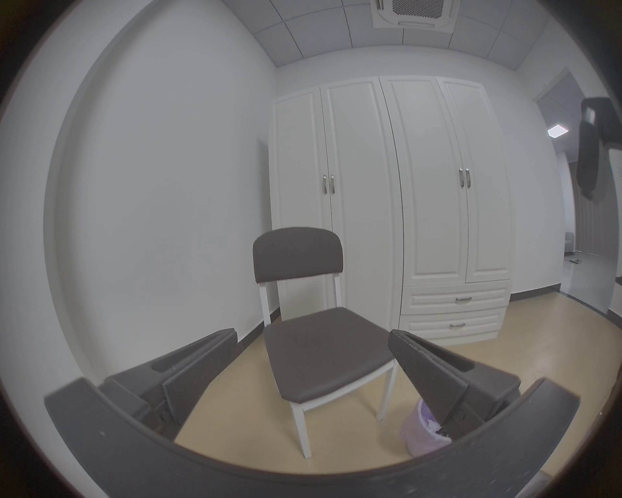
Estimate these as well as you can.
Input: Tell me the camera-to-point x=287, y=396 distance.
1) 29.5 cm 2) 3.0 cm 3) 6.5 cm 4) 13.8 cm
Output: 1)
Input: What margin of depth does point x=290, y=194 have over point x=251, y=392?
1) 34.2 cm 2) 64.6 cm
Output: 1)
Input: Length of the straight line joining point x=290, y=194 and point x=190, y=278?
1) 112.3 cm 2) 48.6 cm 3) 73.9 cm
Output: 3)
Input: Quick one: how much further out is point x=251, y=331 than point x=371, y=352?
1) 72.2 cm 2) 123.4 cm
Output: 1)
